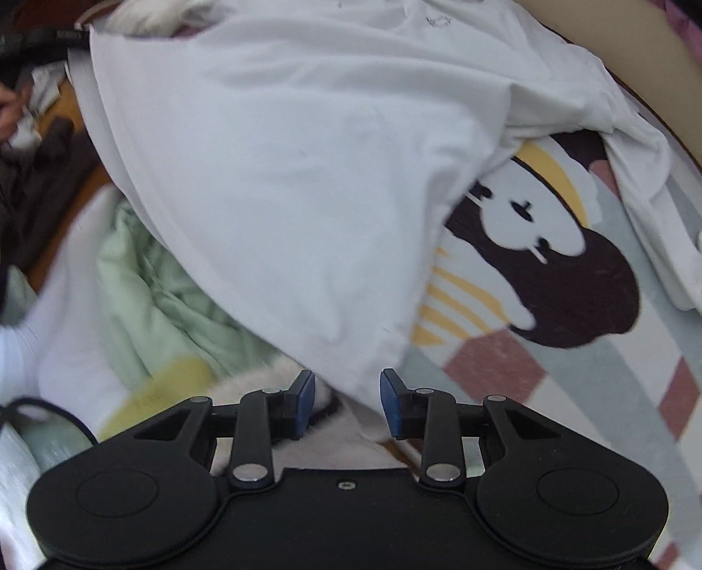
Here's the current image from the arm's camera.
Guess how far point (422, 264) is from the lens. 22.8 centimeters
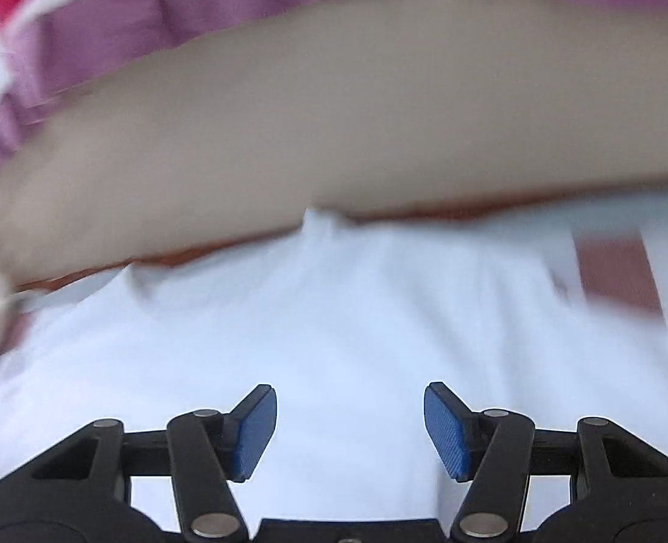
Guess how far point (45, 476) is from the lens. 6.6 centimeters
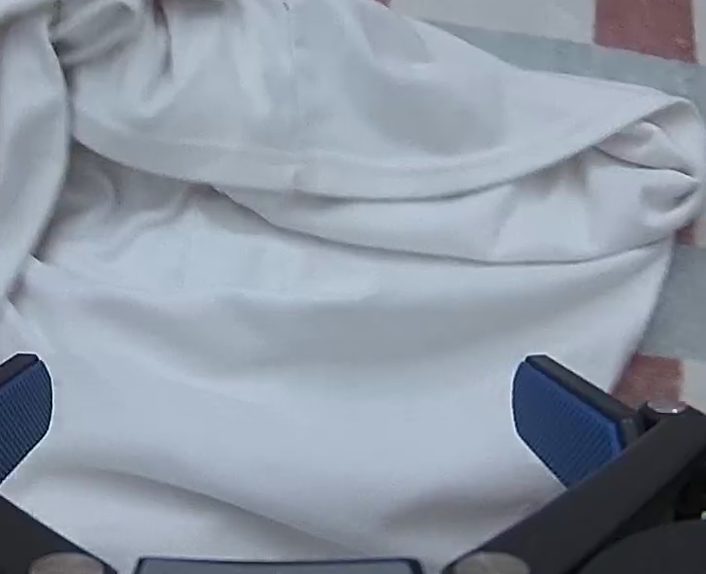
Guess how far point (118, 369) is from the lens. 27.7 centimeters
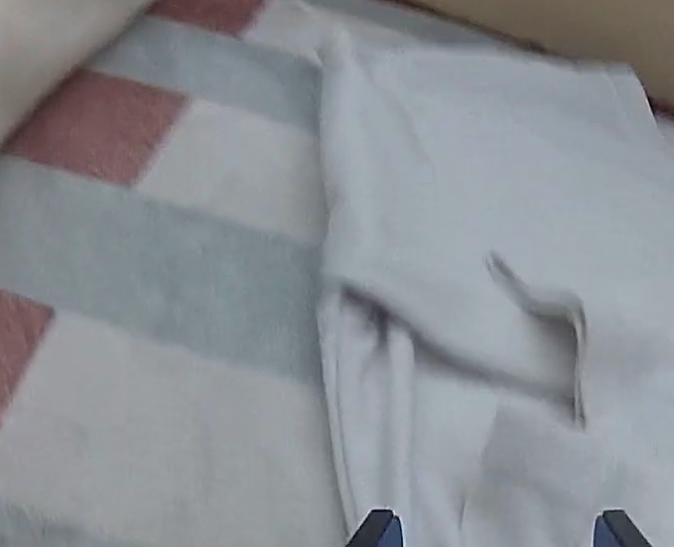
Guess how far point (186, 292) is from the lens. 25.1 centimeters
